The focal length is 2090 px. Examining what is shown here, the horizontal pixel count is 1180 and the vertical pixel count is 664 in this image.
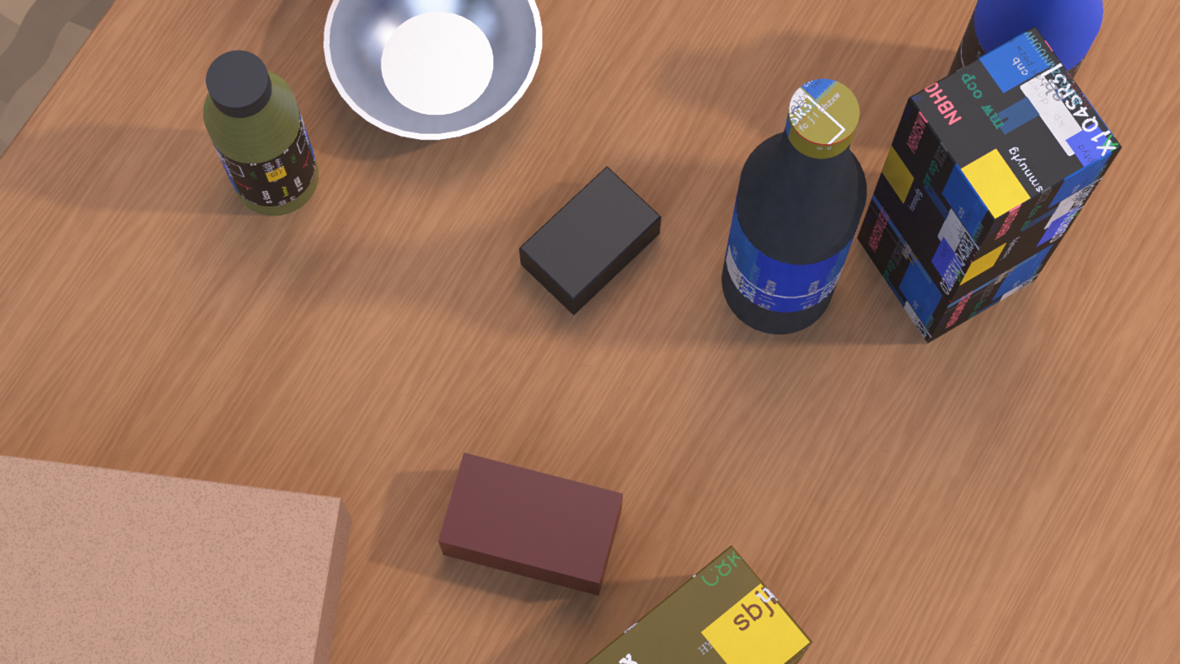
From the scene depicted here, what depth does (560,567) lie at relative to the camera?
1028mm

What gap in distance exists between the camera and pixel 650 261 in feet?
3.650

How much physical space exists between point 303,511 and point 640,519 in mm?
174

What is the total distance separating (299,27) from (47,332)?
21.6 cm

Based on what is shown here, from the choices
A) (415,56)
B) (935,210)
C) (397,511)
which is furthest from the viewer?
(415,56)

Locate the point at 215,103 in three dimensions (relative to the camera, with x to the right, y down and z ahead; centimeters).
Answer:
(-18.1, -11.0, 100.6)

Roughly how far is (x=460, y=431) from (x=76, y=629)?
0.714ft

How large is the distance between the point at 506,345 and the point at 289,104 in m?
0.172

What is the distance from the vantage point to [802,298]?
104.3 cm

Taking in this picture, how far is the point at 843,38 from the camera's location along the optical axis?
115.0 cm

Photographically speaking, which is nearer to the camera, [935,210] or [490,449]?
[935,210]

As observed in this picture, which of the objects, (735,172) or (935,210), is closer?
(935,210)

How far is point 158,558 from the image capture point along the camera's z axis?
1.013 meters

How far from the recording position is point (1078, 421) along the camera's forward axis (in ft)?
3.566

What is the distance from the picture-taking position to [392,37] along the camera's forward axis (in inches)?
45.11

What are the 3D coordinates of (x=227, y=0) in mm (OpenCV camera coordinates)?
(-201, -184, 1157)

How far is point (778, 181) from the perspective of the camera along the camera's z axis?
37.07 inches
